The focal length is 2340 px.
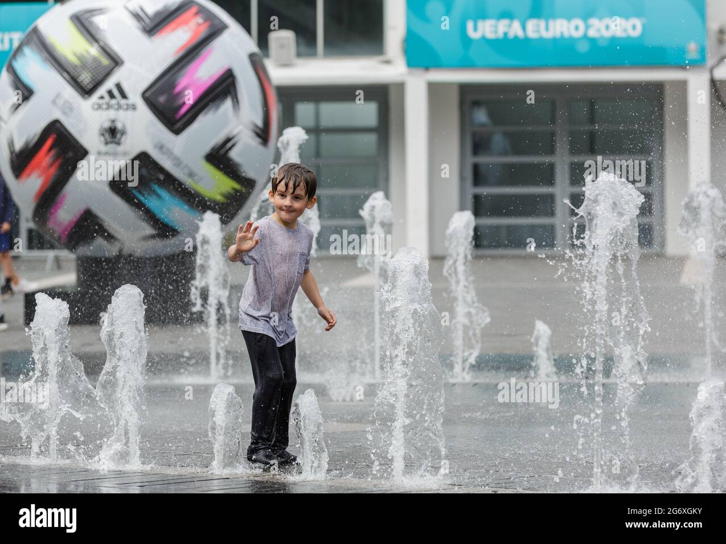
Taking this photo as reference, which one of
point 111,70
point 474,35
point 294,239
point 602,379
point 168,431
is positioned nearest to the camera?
point 294,239

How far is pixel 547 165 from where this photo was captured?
44.6m

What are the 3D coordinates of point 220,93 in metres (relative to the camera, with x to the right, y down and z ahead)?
(-1.20, -1.50, 19.65)

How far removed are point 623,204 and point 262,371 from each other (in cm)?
329

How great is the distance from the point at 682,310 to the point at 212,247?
509cm

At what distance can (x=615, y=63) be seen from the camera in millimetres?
40224

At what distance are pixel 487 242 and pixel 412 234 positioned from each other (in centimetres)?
482

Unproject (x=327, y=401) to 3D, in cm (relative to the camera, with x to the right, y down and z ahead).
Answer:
(-21, 76, 1372)

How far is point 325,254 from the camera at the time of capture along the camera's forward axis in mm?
43656

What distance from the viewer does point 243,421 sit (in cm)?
1237

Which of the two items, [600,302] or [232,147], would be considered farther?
[232,147]

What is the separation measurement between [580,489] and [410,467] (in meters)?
1.07

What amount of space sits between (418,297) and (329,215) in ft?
115

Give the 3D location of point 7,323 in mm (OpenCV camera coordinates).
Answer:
(-3344, 485, 21996)

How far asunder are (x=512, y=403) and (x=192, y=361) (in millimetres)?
3938

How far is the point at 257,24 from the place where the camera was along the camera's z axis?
43.1m

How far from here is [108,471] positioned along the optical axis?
9733 mm

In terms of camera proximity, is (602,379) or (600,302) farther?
(602,379)

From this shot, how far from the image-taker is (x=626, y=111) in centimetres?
4707

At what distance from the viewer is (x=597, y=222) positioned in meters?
12.4

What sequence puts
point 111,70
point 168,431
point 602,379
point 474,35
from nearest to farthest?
point 168,431 < point 602,379 < point 111,70 < point 474,35

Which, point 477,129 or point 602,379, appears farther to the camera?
point 477,129

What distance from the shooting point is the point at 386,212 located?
2102 centimetres
